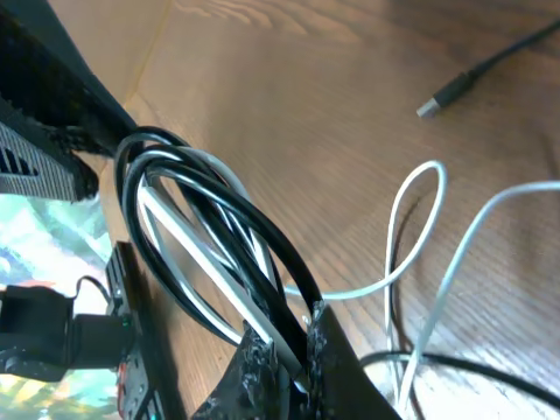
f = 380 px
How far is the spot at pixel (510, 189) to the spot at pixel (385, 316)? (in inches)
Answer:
3.9
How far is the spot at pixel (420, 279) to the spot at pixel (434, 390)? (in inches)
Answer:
2.3
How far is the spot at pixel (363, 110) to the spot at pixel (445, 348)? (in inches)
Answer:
6.8
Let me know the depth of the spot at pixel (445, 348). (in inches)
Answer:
7.7
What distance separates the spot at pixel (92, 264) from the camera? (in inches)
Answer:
40.8
